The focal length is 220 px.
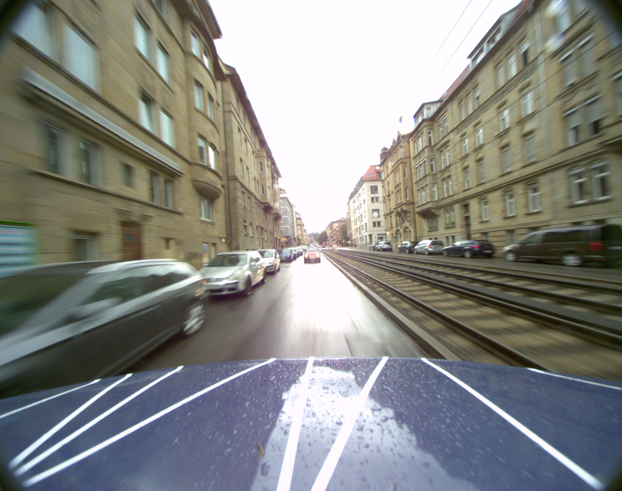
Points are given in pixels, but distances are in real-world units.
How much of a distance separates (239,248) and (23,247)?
15.2 m

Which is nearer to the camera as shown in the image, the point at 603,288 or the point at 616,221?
the point at 603,288

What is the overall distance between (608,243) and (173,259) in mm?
18658

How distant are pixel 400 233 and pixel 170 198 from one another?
38757 mm

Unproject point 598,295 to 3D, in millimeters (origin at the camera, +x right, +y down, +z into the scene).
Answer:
(6927, 1153, 5290)

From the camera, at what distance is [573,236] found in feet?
31.8

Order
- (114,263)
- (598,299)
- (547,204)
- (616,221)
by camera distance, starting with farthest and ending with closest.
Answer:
(547,204), (616,221), (114,263), (598,299)

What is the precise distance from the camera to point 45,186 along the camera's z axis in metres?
5.51

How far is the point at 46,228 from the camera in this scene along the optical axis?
5.47 meters

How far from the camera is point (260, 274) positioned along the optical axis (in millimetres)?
8744

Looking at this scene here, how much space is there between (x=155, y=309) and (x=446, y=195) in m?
30.7

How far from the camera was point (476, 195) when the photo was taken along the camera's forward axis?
69.6 feet

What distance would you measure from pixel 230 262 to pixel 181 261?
3.87 metres

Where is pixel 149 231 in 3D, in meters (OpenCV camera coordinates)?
(-6.69, -0.67, 8.99)

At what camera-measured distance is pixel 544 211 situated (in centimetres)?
1523

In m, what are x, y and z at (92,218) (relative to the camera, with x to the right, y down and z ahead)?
(-6.68, -0.91, 6.64)

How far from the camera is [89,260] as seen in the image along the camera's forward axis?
672 centimetres

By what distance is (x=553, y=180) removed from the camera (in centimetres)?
1451

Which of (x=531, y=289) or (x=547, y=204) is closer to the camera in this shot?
(x=531, y=289)

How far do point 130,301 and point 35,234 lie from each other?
5.00 meters

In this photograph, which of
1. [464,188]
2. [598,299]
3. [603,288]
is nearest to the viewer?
[598,299]

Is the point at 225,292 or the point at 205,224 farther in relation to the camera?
the point at 205,224

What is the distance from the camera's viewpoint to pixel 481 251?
51.4 ft
